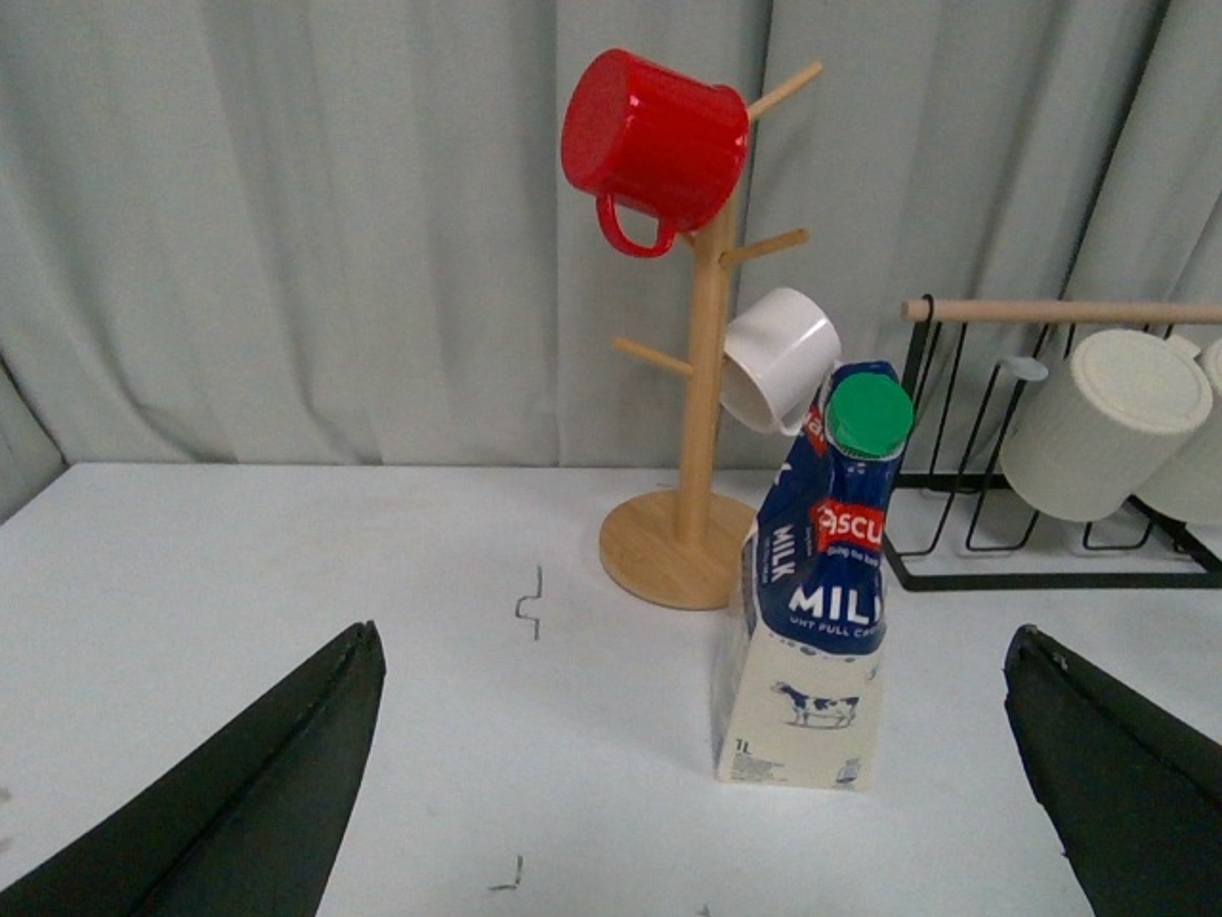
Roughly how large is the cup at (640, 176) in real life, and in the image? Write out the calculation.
Real size ≈ 8.1 cm
Endpoints: (616, 246), (677, 73)
Apparent size = √((677 - 616)² + (246 - 73)²) = 183 px
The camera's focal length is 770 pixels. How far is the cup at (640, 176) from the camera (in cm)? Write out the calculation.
Distance = focal length · real size / apparent size = 770 · 8.1 / 183 = 34.1 cm
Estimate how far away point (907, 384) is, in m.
0.513
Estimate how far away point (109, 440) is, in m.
0.596
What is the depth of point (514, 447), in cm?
60.2
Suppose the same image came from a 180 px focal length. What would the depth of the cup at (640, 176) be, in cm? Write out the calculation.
Distance = focal length · real size / apparent size = 180 · 8.1 / 183 = 8.0 cm
